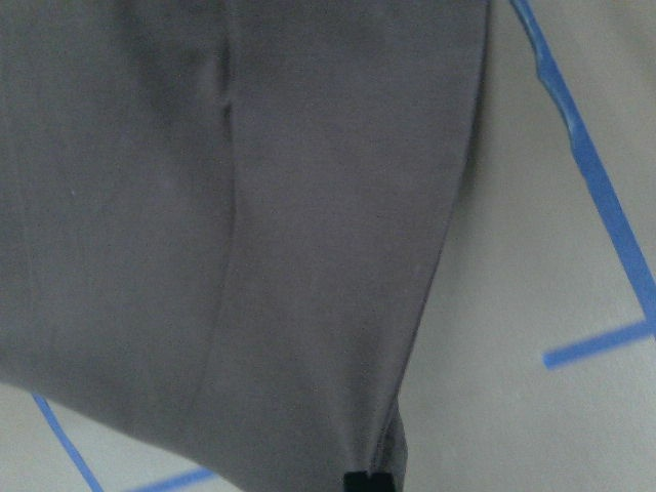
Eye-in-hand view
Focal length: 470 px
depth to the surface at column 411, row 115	23.4 cm
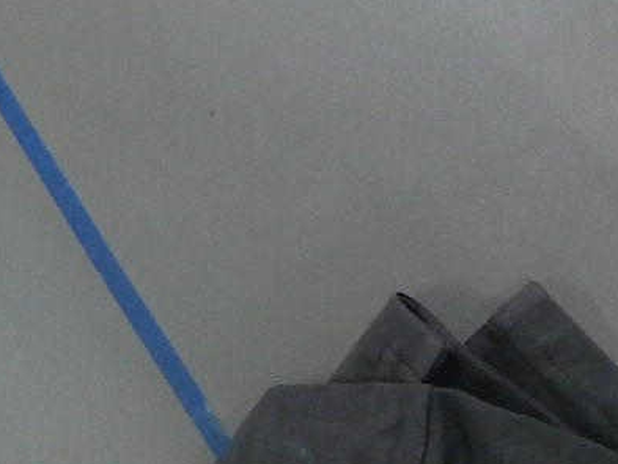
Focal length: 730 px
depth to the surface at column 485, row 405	24.2 cm
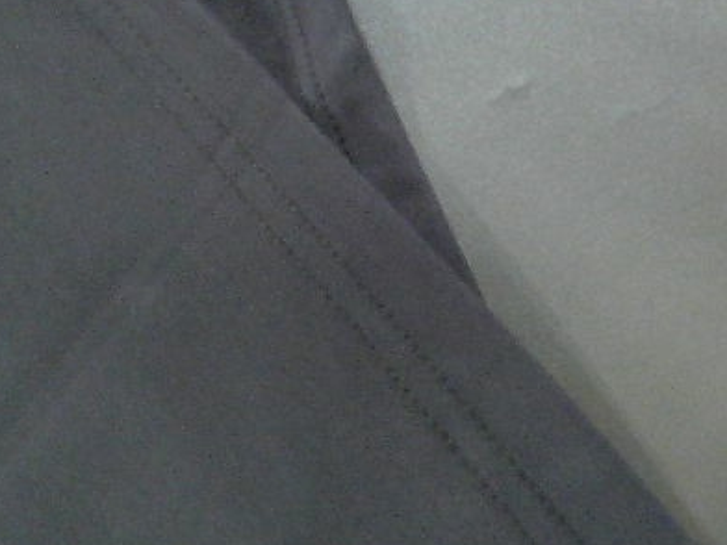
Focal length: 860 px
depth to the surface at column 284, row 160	16.0 cm
